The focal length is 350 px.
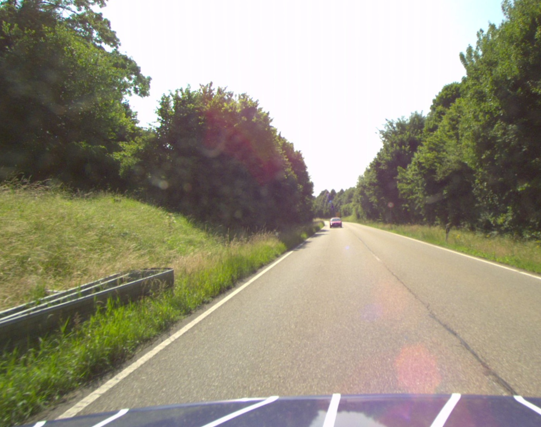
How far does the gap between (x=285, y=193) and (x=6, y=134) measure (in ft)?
73.4

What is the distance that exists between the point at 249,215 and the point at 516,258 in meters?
17.8

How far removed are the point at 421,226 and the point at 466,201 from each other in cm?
622

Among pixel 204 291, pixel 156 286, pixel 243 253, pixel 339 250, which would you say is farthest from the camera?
pixel 339 250

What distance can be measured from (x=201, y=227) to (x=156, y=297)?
13433 mm

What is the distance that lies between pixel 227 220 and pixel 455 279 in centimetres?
1546

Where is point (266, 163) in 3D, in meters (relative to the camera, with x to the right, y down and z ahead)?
(-0.02, -3.74, 27.11)

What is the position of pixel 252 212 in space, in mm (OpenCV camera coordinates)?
(-932, -24, 23576)

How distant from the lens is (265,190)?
29.8 metres

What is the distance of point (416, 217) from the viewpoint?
1147 inches

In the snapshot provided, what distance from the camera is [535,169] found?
10.5 metres

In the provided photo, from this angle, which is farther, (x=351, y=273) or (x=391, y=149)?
(x=391, y=149)

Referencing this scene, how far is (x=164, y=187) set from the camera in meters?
21.5

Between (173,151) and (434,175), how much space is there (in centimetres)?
1733

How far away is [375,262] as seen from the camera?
11.6 m

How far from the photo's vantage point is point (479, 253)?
39.3 ft

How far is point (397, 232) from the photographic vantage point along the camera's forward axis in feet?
90.4

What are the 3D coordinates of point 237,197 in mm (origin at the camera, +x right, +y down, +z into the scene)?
(-1818, -994, 22649)

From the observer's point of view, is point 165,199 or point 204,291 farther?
point 165,199

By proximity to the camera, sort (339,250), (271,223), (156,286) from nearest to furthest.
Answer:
(156,286)
(339,250)
(271,223)

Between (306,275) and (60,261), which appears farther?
(306,275)

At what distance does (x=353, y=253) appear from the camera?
14.7 meters

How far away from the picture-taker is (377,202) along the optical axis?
55.3m
